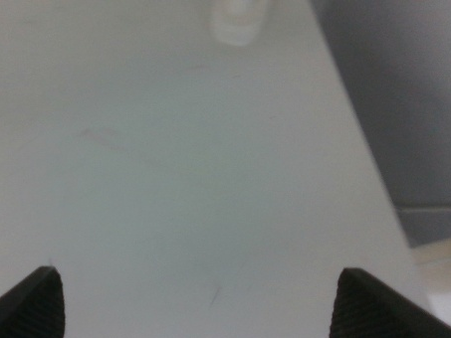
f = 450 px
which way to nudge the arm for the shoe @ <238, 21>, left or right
Relative to the gripper, the shoe @ <238, 21> is on the right.
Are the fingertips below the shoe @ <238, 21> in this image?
Yes.
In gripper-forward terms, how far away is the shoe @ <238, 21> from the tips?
The axial distance from the jaws to the shoe @ <238, 21> is 350 mm.
